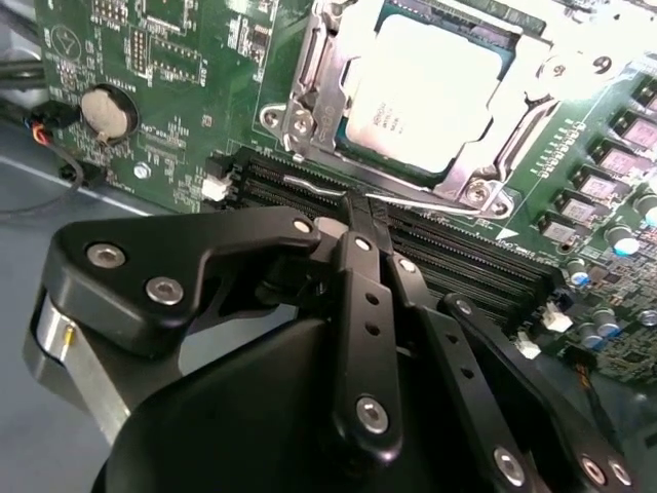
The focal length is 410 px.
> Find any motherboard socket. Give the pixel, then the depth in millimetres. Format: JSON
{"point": [307, 108], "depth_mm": 144}
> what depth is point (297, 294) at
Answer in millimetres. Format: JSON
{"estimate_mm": 111}
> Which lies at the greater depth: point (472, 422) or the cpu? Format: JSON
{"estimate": "cpu"}
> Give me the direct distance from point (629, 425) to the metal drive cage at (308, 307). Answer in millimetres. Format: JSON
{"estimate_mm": null}
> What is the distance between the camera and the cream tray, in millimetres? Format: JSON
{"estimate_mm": null}
